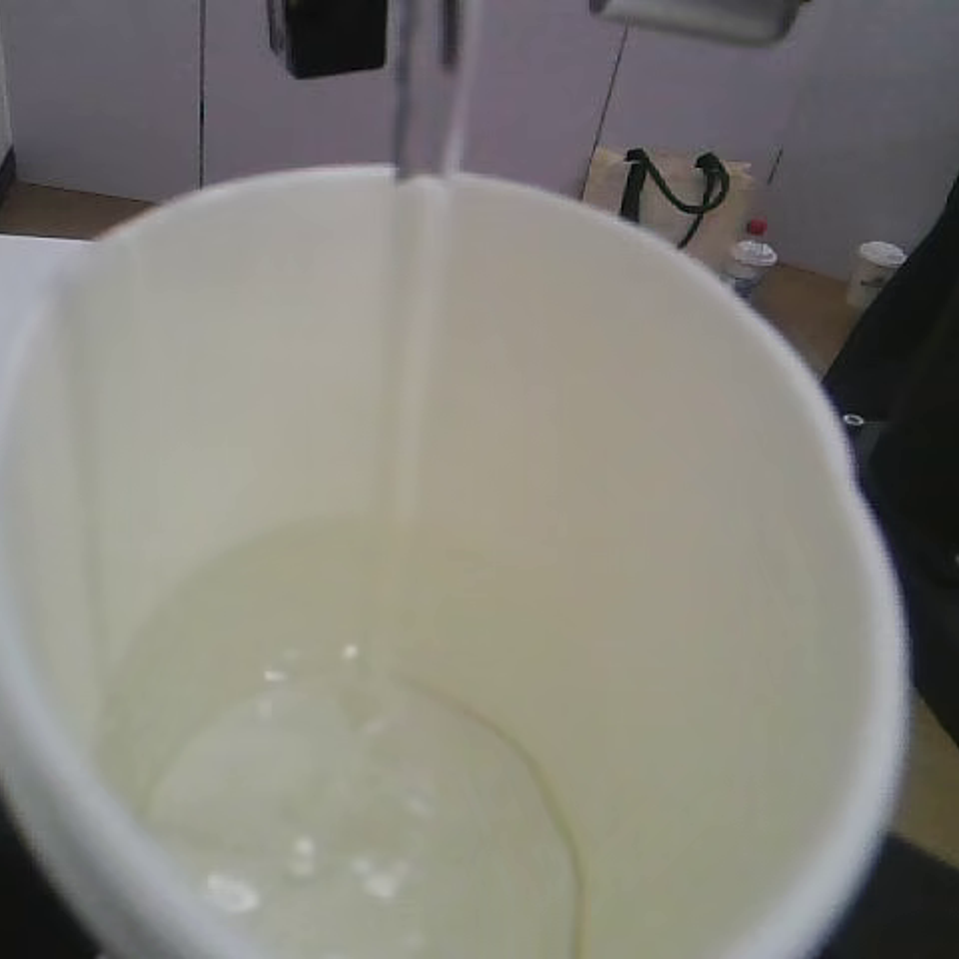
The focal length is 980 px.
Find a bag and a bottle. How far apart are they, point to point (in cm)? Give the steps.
Bag: at (692, 200), depth: about 200.2 cm
Bottle: at (750, 258), depth: about 192.4 cm
Gap across the image: about 15.7 cm
Depth gap = 200.2 - 192.4 = 7.8 cm
Straight-line distance = sqrt(gap across the image^2 + depth gap^2) = sqrt(15.7^2 + 7.8^2) = 17.5 cm
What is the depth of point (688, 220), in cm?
200.6
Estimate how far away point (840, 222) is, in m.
2.094
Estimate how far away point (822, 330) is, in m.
1.995
